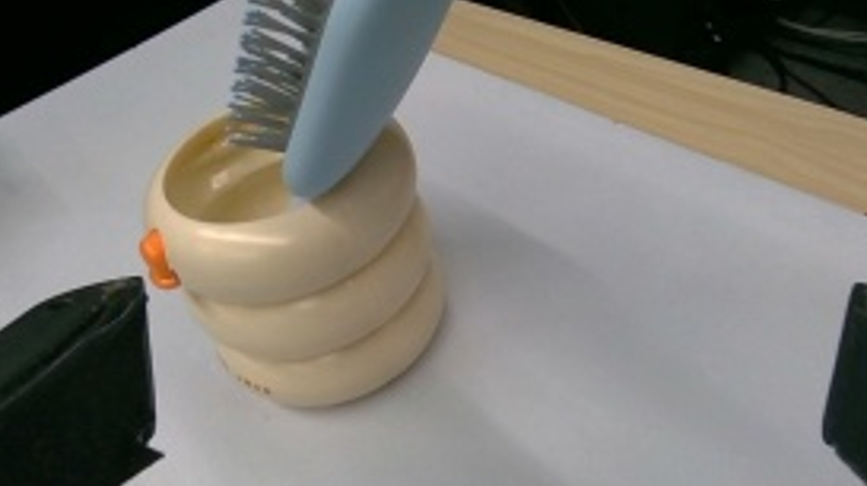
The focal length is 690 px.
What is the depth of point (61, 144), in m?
0.491
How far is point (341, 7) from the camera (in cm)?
15.5
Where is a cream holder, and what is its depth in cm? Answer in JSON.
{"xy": [309, 277], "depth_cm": 23.1}
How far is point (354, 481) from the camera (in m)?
0.260
